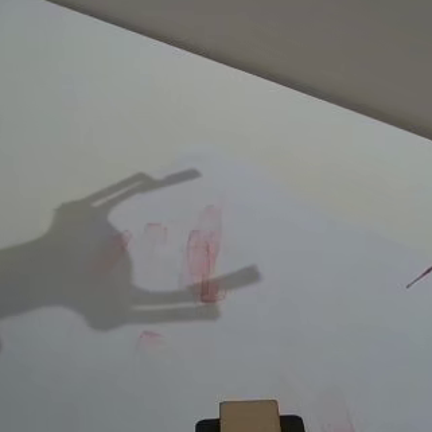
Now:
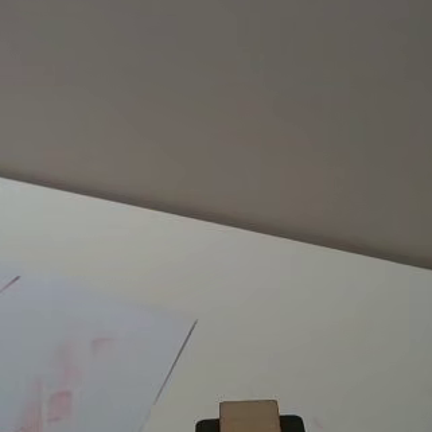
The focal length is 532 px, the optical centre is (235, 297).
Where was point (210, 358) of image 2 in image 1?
out of view
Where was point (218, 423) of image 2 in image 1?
on the gripper
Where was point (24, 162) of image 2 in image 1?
[427, 108]
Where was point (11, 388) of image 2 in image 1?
out of view
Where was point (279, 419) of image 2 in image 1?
on the gripper
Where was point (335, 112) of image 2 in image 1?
out of view
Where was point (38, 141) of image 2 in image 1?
out of view
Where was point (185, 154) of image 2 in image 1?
out of view
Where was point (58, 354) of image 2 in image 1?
out of view
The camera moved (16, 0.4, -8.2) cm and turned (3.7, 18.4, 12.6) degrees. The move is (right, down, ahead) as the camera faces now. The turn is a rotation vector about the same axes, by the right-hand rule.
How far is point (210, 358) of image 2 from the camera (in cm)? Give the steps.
Match in image 1: out of view, so can't triangulate
Depth ~ 32.6 cm
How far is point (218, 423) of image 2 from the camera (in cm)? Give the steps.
Match in image 1: it moves with the camera, so can't triangulate
Depth ~ 16.2 cm
